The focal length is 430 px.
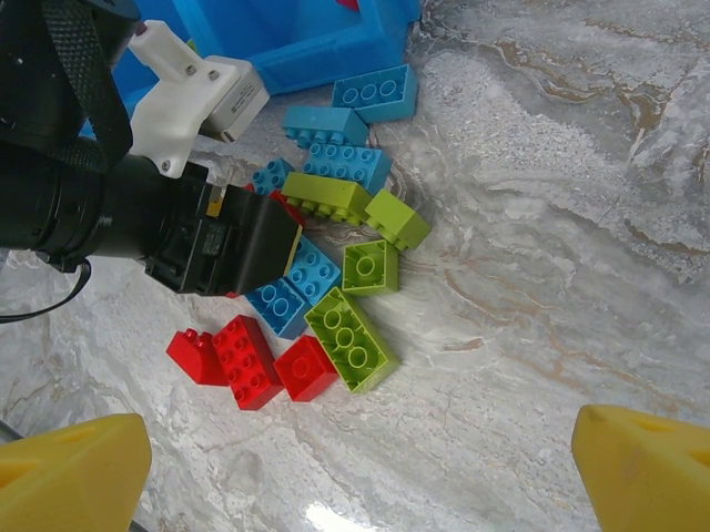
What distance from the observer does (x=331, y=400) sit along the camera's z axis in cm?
29.2

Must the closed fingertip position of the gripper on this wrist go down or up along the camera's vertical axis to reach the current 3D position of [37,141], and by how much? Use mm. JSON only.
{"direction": "up", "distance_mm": 82}

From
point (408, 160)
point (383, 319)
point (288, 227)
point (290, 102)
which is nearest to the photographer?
point (288, 227)

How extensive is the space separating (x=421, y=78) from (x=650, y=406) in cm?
26.5

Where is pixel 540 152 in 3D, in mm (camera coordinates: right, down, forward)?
(116, -72, 272)

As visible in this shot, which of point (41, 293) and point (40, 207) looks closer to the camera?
point (40, 207)

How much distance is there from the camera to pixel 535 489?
8.72 inches

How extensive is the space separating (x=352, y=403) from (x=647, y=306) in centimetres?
17.9

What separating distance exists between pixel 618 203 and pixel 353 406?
0.201 m

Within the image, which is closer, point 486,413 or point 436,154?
point 486,413

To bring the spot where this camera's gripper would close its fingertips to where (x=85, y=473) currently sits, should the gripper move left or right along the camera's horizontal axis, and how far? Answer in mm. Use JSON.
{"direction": "left", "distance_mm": 47}

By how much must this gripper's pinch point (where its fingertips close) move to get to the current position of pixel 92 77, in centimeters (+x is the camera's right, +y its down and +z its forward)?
(-9.6, -10.4, 6.1)

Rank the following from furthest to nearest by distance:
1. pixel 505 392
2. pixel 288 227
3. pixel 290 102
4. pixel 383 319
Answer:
pixel 290 102
pixel 383 319
pixel 288 227
pixel 505 392

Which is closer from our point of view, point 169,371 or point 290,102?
point 169,371

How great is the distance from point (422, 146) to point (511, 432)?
0.199 m

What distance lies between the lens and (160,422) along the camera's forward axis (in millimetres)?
362

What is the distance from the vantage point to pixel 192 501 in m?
0.323

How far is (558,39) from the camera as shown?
28.8cm

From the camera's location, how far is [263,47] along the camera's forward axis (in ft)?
1.277

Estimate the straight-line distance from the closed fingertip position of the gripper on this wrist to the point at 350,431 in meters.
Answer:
0.200

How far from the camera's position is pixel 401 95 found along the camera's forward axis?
0.319 meters

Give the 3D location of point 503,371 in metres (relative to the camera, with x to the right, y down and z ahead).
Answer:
(0.083, 0.060, 0.245)

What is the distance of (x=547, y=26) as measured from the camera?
295mm

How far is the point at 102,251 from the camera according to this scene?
0.218 m

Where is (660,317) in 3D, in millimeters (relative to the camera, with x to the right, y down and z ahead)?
(154, 26, 217)

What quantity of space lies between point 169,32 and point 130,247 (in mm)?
117

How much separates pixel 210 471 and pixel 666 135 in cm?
37.3
